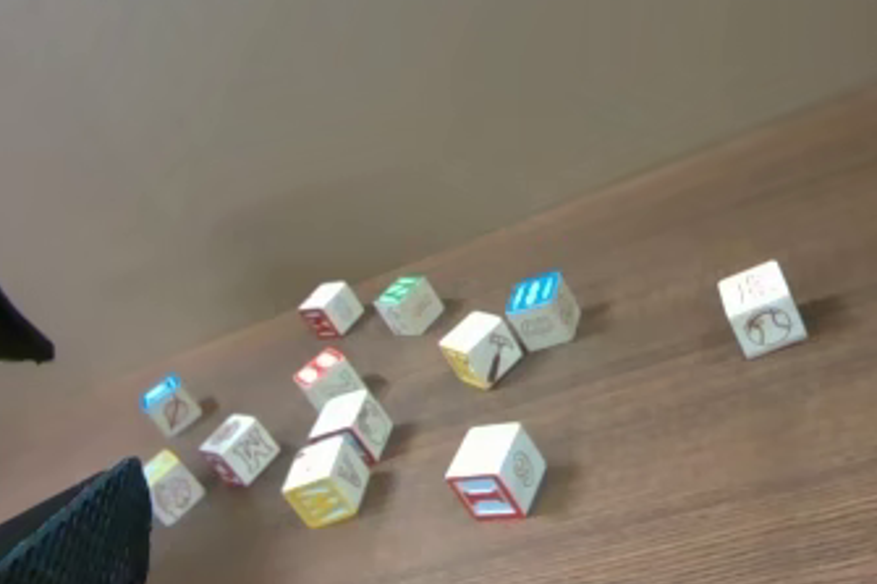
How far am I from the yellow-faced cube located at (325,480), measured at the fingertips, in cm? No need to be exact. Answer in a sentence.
Measured from the fingertips, the yellow-faced cube located at (325,480) is 36 centimetres away.

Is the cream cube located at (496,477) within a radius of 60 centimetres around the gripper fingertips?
yes

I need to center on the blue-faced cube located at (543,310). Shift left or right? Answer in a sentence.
With the gripper as reference, the blue-faced cube located at (543,310) sits to the left.

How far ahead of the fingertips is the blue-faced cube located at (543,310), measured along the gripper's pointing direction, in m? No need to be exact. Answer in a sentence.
The approach depth from the fingertips to the blue-faced cube located at (543,310) is about 0.33 metres.

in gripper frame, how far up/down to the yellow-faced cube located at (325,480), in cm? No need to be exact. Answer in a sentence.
In the end effector's frame, the vertical correction needed to align with the yellow-faced cube located at (325,480) is 23 centimetres down.

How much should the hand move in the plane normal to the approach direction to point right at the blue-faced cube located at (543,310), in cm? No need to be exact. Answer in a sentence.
To line the gripper up with the blue-faced cube located at (543,310) in its own frame, it should move 1 centimetre left and 18 centimetres down.

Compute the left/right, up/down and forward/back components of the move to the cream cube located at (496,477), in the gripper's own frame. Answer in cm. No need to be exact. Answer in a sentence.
In the end effector's own frame, reaching the cream cube located at (496,477) takes a move of 3 centimetres left, 19 centimetres down and 21 centimetres forward.

